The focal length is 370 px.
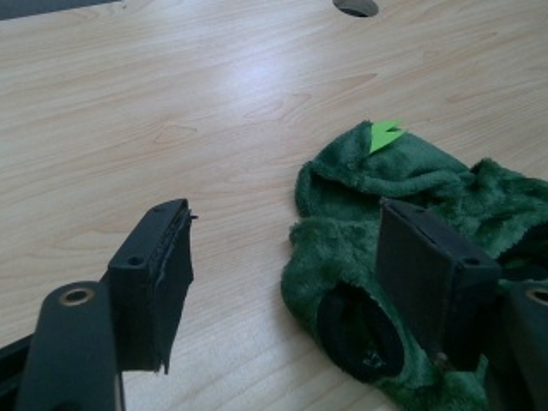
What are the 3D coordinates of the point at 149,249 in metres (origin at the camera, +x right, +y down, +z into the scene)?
(-0.025, 0.009, 0.073)

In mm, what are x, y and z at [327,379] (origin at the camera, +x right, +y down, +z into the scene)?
(25, 83, 180)

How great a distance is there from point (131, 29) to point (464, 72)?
30.3cm

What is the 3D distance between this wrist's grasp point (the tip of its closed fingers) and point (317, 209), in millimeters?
116

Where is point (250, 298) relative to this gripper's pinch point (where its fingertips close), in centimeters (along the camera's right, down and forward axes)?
(-1.3, 4.2, 8.2)

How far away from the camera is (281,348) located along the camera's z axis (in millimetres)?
184

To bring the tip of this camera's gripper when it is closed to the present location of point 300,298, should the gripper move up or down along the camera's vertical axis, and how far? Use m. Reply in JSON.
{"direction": "down", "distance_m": 0.037}

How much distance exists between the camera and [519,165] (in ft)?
0.950

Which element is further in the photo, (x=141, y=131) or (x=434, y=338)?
(x=141, y=131)

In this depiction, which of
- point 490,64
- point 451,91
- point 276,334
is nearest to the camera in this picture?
point 276,334

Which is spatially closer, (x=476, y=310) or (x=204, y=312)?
(x=476, y=310)

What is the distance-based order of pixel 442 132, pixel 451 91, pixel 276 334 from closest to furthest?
pixel 276 334 → pixel 442 132 → pixel 451 91

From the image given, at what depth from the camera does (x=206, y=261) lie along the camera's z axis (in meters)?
0.204

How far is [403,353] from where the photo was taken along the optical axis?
14.9cm

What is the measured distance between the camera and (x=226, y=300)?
193mm

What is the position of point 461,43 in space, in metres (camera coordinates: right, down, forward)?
(0.185, -0.161, 0.382)

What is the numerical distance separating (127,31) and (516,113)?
34.0 centimetres

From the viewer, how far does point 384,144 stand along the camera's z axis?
23.4cm

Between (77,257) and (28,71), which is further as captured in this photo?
(28,71)

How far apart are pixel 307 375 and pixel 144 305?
133 mm

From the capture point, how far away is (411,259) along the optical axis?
0.282 feet

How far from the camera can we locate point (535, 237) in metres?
0.208

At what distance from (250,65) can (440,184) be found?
0.178 meters

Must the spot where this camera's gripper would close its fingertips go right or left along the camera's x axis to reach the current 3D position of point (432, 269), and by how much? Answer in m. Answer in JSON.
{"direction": "right", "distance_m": 0.032}

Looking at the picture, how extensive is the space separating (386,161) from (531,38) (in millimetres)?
304

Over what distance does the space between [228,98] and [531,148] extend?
0.782ft

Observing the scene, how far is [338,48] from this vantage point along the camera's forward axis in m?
0.346
